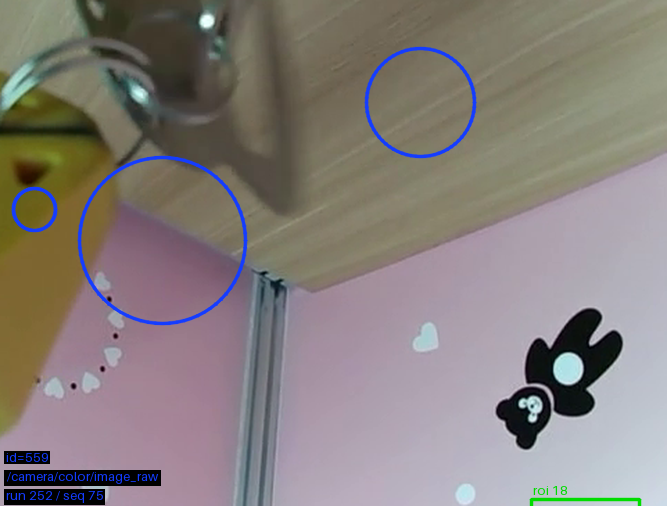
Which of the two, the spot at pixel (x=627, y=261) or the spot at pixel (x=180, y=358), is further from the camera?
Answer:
spot at pixel (x=180, y=358)
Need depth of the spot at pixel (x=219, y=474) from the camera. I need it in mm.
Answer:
698
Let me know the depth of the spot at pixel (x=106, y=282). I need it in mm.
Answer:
650
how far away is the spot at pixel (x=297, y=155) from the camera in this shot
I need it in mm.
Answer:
524
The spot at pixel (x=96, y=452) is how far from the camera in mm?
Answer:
577
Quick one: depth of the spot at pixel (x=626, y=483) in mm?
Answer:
441
